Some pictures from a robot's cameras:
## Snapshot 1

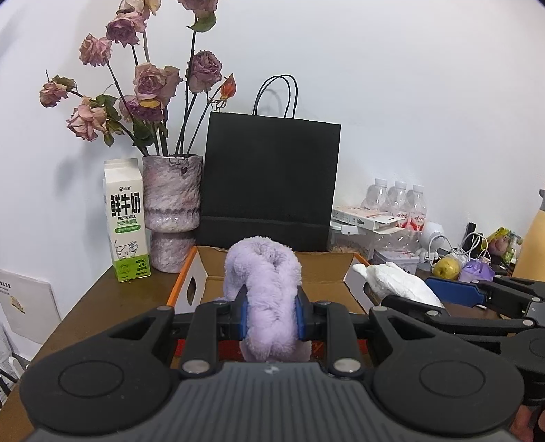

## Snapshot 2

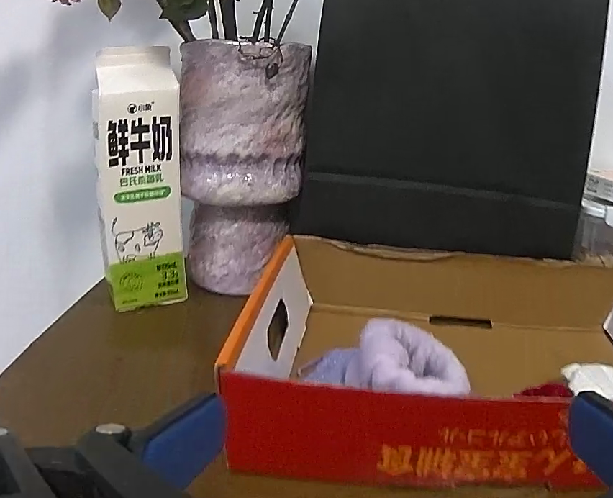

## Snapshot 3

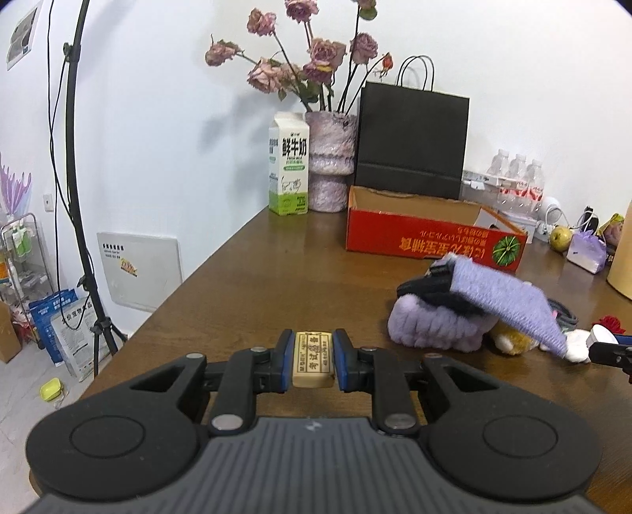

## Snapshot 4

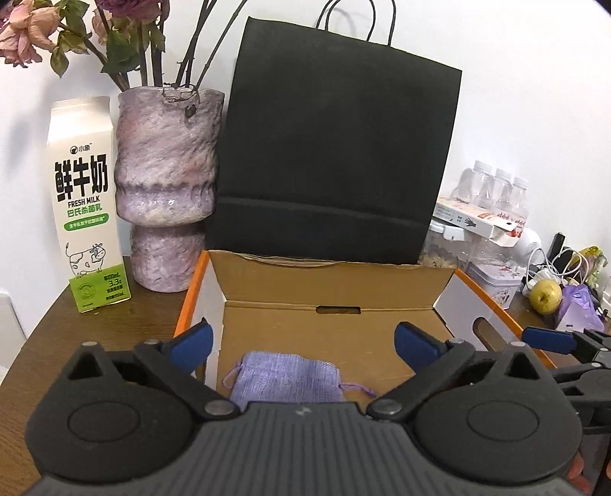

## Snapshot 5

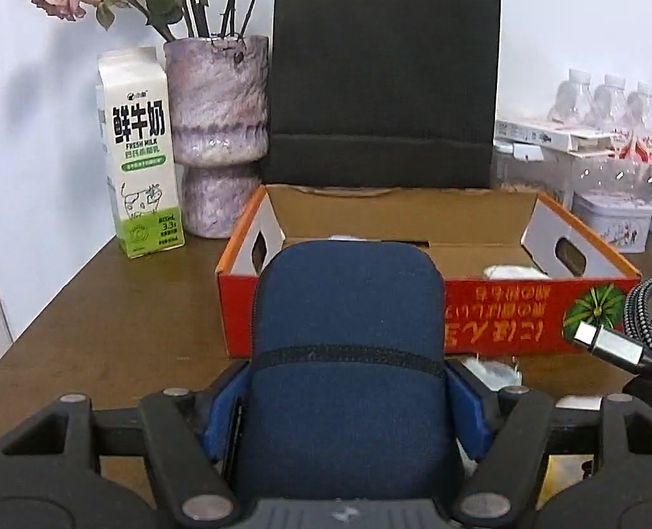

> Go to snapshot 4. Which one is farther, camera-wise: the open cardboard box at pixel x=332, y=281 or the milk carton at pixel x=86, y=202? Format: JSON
{"result": "open cardboard box"}
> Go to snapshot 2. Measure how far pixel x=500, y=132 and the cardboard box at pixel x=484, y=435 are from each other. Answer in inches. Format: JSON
{"result_in": 11.0}
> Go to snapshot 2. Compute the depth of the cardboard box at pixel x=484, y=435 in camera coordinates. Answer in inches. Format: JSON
{"result_in": 10.2}
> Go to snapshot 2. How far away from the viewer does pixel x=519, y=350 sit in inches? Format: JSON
{"result_in": 17.2}
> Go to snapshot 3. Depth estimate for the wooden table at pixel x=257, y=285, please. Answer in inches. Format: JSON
{"result_in": 14.4}
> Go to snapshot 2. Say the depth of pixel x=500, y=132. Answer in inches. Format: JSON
{"result_in": 17.2}
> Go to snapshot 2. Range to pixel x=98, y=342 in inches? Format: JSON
{"result_in": 16.8}
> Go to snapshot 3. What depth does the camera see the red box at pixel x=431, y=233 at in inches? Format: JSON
{"result_in": 17.5}
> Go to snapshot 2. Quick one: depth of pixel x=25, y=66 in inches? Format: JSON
{"result_in": 23.6}
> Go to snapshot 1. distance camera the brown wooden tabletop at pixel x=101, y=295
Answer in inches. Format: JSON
{"result_in": 15.0}
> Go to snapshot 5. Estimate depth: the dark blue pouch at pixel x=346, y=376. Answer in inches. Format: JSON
{"result_in": 5.0}
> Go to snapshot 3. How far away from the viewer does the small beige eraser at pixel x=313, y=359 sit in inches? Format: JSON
{"result_in": 4.8}
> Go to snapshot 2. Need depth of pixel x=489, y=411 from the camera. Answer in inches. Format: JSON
{"result_in": 9.9}
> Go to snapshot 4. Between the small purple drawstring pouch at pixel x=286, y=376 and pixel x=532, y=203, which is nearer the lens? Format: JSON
{"result": "small purple drawstring pouch at pixel x=286, y=376"}
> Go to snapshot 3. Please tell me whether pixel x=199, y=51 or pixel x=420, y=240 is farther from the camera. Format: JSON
{"result": "pixel x=199, y=51"}
